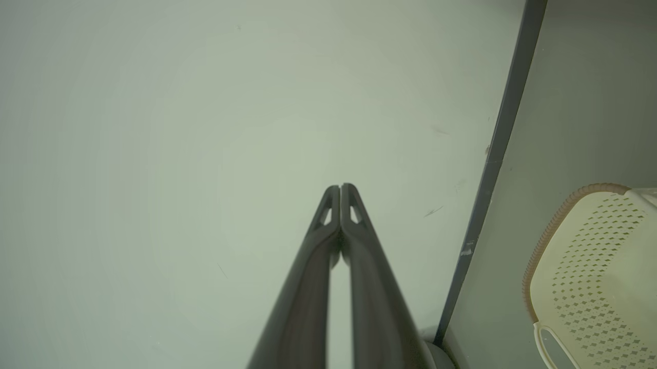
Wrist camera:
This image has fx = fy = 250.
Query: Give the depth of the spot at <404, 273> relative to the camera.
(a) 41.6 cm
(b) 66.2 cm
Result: b
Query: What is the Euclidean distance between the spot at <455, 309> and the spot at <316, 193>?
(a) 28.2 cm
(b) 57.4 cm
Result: b
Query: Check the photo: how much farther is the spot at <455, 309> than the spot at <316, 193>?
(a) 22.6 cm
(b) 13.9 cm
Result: a
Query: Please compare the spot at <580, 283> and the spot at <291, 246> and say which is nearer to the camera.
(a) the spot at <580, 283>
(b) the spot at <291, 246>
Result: a
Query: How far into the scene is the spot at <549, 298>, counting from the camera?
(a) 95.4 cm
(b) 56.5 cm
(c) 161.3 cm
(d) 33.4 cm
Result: d
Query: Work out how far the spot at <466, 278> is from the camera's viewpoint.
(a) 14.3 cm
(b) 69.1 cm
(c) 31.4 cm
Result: b
